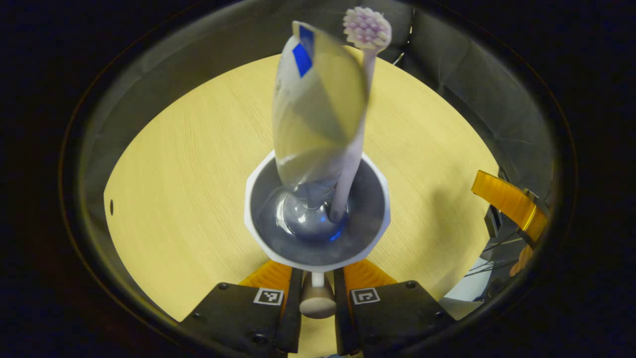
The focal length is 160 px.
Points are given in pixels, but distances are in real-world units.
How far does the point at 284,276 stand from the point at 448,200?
27.3cm

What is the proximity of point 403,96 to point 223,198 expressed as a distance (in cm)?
42.4

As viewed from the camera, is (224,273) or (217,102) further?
(217,102)

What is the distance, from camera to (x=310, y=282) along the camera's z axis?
0.09 meters

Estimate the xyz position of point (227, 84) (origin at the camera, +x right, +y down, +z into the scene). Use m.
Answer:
(-0.229, -0.279, 0.277)

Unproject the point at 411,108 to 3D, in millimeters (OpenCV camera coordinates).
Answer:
(201, -177, 263)

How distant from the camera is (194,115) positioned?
240mm

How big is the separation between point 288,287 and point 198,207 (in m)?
0.19

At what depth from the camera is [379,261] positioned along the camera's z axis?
0.559 feet

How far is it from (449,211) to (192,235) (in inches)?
16.31

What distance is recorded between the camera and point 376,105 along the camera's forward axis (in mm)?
257

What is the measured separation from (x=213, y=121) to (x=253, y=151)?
13.5cm

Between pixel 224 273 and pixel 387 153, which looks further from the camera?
pixel 387 153

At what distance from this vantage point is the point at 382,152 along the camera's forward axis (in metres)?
0.22

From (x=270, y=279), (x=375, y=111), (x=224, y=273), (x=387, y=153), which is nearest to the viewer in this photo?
(x=270, y=279)

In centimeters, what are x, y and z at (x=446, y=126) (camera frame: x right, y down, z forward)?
(30.1, -14.4, 25.3)

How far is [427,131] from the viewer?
0.24 meters

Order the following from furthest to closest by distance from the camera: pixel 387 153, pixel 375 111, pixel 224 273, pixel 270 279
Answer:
pixel 375 111
pixel 387 153
pixel 224 273
pixel 270 279

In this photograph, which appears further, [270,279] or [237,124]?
[237,124]

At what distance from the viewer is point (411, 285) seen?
6.0 cm

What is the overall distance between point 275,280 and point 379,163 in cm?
20.5

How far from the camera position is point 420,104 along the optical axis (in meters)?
0.27

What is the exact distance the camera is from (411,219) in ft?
0.62
